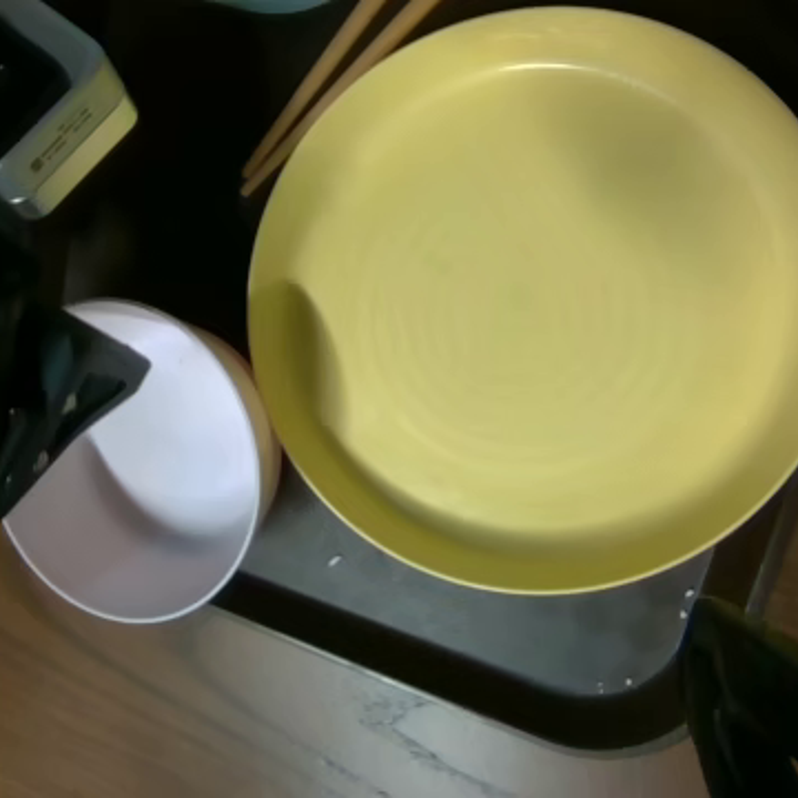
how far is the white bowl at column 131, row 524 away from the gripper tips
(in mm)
Estimated at 228 millimetres.
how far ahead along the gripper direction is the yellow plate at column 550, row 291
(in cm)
Around 16.4 centimetres to go.
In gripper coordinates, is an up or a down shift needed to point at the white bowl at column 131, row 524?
Shift down.
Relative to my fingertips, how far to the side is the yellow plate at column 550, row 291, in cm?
Roughly 7.9 centimetres right.
